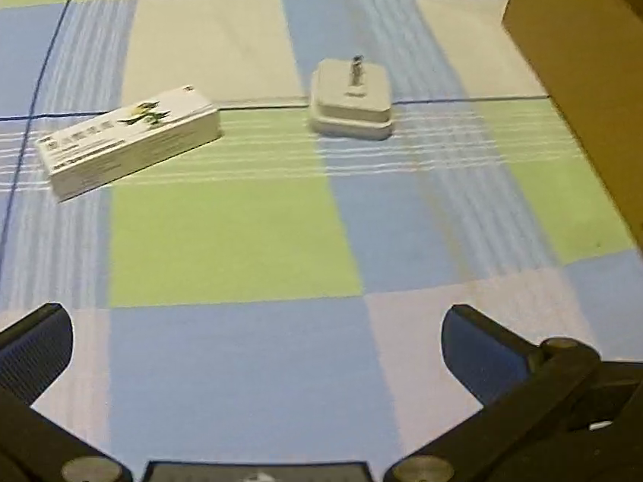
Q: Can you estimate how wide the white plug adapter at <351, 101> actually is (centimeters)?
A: 6.2 cm
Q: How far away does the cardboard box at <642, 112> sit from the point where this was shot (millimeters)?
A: 346 mm
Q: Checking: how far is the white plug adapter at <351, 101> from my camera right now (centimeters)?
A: 41.1 cm
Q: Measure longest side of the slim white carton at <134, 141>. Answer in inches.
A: 5.0 in
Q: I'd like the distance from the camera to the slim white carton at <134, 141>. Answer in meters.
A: 0.374 m
